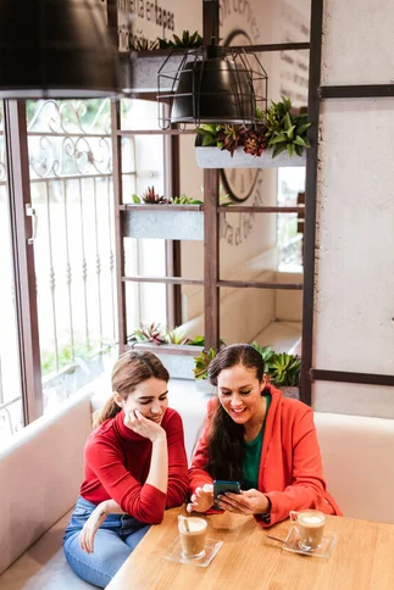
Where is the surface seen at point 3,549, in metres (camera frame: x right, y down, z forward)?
(-0.71, 0.94, 2.64)

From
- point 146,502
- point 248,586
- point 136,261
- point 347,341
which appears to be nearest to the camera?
point 248,586

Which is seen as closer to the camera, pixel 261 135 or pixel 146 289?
pixel 261 135

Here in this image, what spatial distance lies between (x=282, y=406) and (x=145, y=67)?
74.5 inches

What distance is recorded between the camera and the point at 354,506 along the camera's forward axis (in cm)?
307

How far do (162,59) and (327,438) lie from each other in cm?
195

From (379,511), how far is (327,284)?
993 millimetres

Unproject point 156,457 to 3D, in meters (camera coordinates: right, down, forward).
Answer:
(-0.13, 0.54, 2.39)

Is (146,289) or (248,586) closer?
(248,586)

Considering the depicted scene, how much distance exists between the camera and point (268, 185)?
7475 mm

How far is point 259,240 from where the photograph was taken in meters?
7.12

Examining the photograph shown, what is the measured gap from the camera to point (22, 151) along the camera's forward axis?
3333mm

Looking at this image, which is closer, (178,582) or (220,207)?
(178,582)

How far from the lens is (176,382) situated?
379 centimetres

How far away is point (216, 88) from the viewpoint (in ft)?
8.33

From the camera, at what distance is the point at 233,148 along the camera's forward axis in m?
3.27

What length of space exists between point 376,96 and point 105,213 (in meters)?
2.01

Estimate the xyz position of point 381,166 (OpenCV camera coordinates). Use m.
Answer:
(0.76, -0.53, 3.01)

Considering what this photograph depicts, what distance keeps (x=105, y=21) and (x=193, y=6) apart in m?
4.18

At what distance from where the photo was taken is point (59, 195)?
394 cm

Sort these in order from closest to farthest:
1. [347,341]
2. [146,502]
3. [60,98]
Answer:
[60,98] < [146,502] < [347,341]

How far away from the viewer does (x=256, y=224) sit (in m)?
7.01

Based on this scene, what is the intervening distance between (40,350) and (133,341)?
495 millimetres
